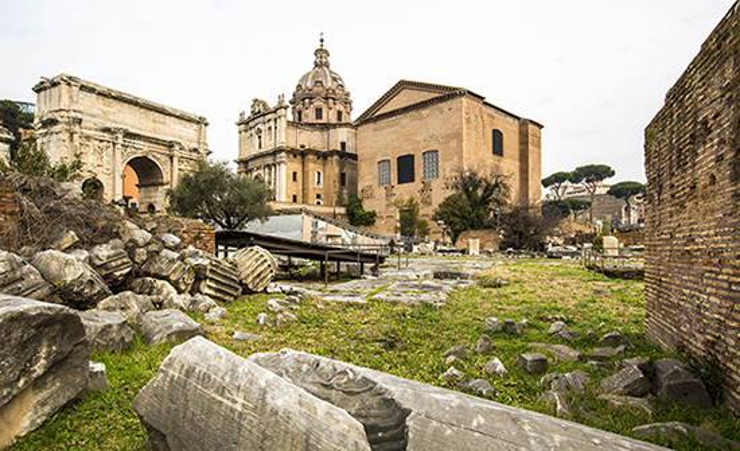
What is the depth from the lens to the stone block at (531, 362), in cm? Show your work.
Edge pixels: (515, 363), (548, 363)
Real size parallel to the image plane: about 29.8 cm
Size in the image = 548 - 515 = 33 px
Focal length: about 380 px
Distance = focal length * real size / size in the image = 380 * 29.8 / 33 = 343.2 cm
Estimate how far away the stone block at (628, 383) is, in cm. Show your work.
Edge pixels: (601, 381), (651, 385)
Real size parallel to the image plane: about 38.3 cm
Size in the image = sqrt((651 - 601)^2 + (385 - 381)^2) = 50 px
Distance = focal length * real size / size in the image = 380 * 38.3 / 50 = 291.1 cm
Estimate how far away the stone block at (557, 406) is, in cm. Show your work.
Edge pixels: (541, 394), (573, 416)
Real size parallel to the image plane: about 27.1 cm
Size in the image = sqrt((573 - 541)^2 + (416 - 394)^2) = 39 px
Distance = focal length * real size / size in the image = 380 * 27.1 / 39 = 264.1 cm
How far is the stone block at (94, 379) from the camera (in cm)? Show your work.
Edge pixels: (91, 360), (91, 393)
Real size parallel to the image plane: about 24.7 cm
Size in the image = 393 - 360 = 33 px
Distance = focal length * real size / size in the image = 380 * 24.7 / 33 = 284.4 cm
